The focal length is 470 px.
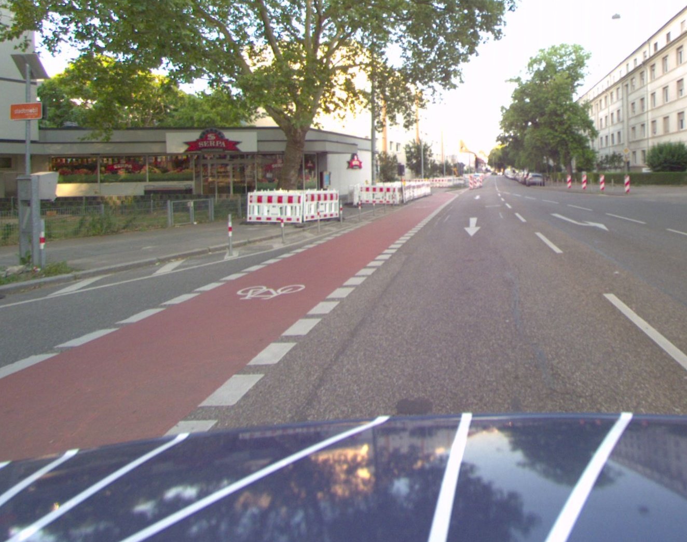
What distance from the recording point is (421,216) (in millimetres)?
19157

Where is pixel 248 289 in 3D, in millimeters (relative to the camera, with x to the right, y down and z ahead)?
(-1324, 228, 8110)

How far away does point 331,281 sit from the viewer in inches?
321

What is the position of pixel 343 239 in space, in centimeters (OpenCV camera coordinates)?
(12, -87, 1353)

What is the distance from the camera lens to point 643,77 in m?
44.6

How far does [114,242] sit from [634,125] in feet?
181

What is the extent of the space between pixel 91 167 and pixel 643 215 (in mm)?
27639

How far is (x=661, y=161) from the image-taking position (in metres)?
31.1

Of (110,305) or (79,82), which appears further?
(79,82)

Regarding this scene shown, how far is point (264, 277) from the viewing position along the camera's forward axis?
29.5 feet

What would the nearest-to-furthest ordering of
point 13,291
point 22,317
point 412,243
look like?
1. point 22,317
2. point 13,291
3. point 412,243

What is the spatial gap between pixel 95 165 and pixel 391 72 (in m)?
16.5

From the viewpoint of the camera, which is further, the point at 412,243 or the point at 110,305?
the point at 412,243

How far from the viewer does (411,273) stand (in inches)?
324

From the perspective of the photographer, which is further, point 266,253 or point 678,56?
point 678,56

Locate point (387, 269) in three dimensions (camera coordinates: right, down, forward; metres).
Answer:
(0.87, -0.03, 8.83)

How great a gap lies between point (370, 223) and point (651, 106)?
42789mm

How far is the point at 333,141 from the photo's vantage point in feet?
99.1

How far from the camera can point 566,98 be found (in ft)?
151

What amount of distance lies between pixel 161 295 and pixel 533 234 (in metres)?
8.08

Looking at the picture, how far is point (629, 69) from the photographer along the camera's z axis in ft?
165

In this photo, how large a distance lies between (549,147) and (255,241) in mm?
56891

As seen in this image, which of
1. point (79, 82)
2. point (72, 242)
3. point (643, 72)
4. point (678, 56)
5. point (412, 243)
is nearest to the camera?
point (412, 243)
